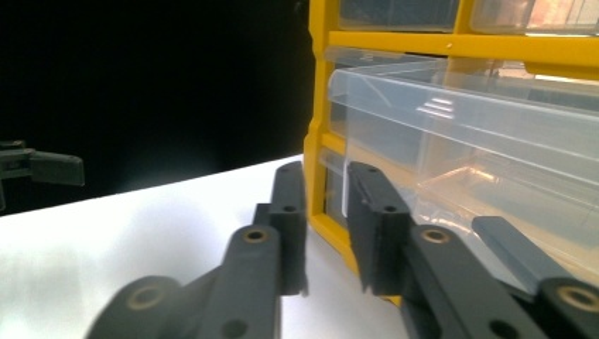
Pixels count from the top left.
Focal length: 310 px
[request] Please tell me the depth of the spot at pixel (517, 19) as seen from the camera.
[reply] 0.16 metres
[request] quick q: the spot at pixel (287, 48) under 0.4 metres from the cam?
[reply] No
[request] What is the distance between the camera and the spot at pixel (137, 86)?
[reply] 0.78 metres
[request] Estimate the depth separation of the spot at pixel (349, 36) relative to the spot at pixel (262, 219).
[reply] 0.16 metres
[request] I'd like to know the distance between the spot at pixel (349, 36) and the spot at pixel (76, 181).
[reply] 0.26 metres
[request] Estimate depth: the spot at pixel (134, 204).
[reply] 0.40 metres
